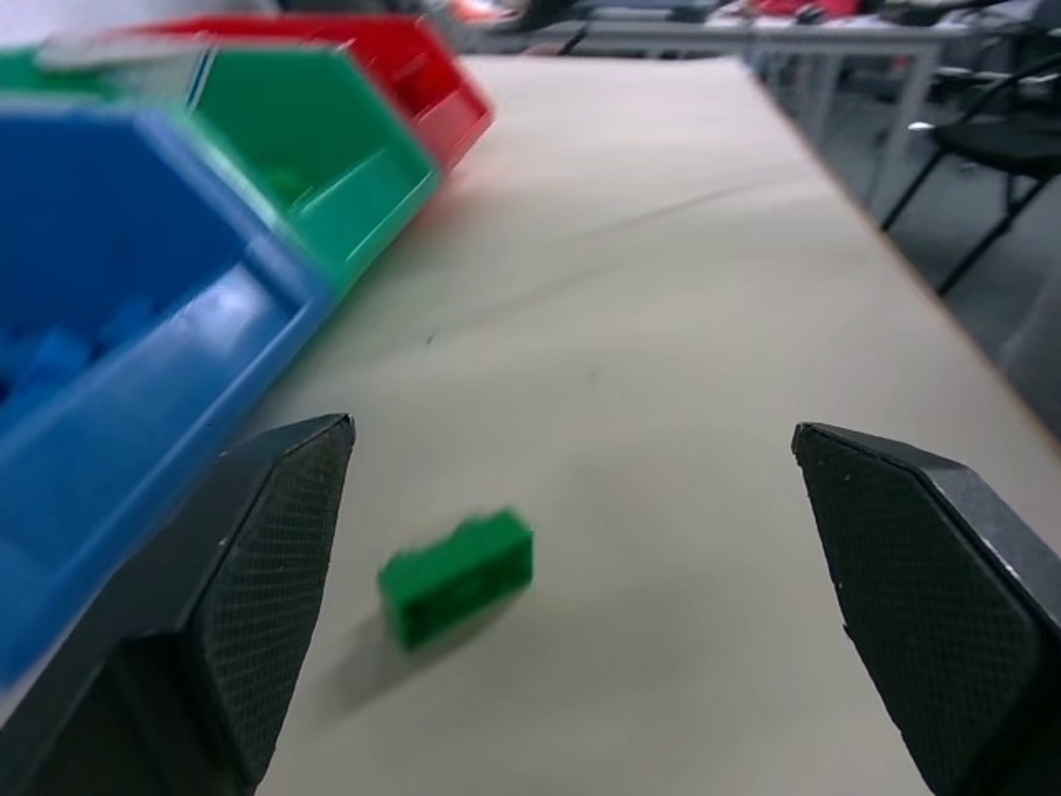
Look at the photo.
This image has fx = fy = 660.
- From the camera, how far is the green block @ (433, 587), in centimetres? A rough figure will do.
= 12
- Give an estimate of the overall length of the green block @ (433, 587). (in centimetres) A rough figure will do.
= 3
